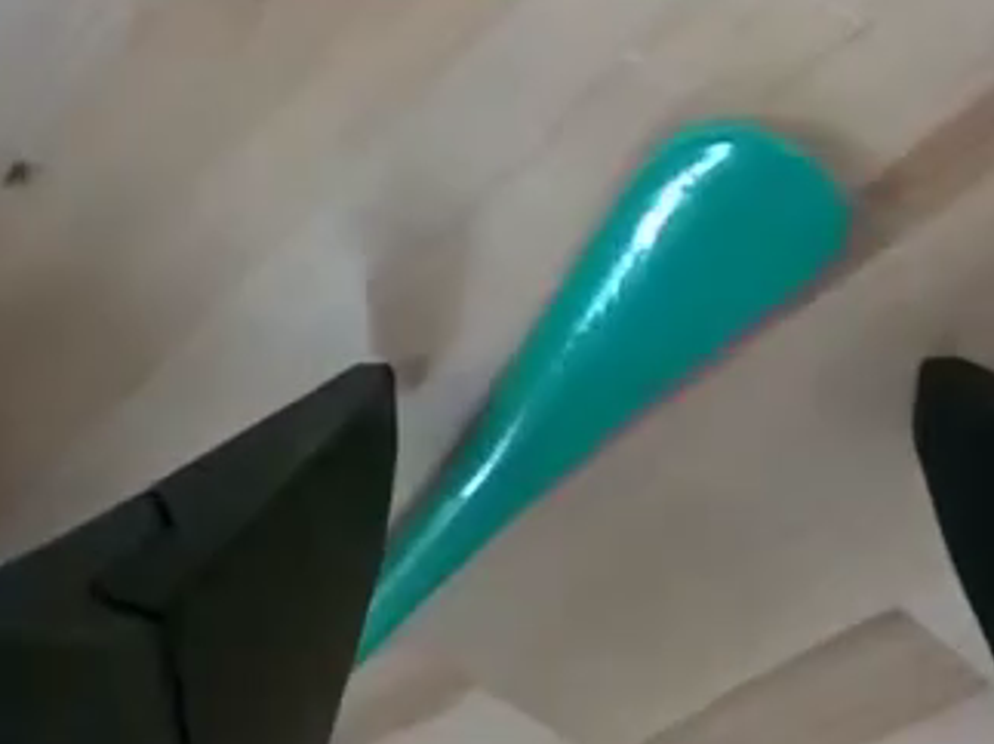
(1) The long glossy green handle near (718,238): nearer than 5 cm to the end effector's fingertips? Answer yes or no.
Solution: Yes
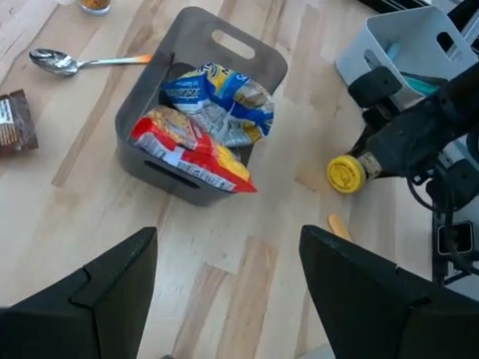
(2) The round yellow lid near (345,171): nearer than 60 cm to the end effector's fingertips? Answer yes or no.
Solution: Yes
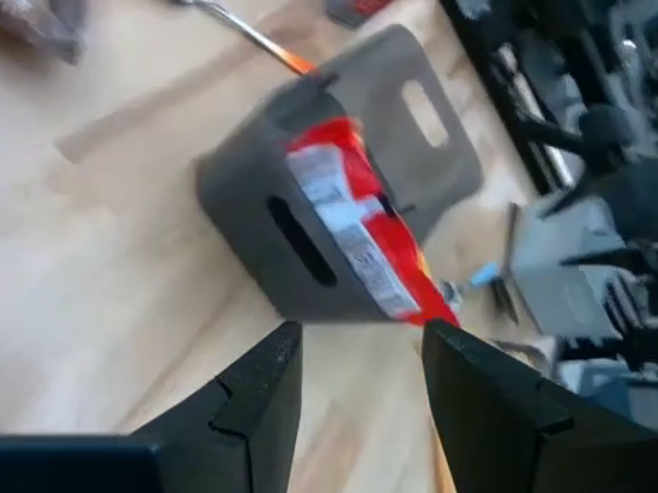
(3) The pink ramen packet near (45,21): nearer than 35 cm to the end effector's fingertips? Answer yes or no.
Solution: Yes
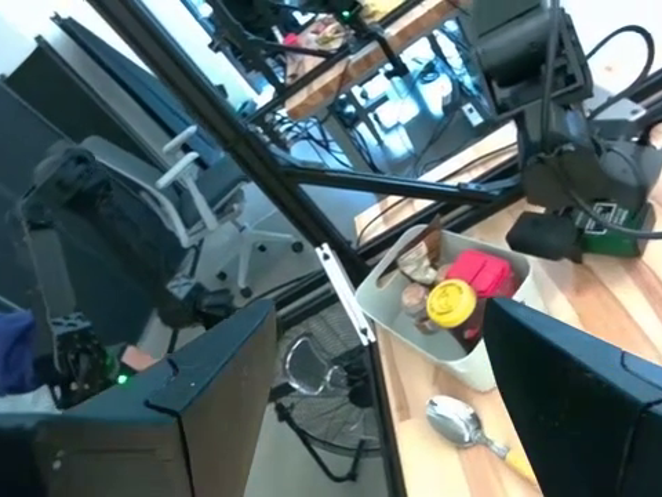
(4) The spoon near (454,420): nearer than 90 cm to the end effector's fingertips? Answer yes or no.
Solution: Yes
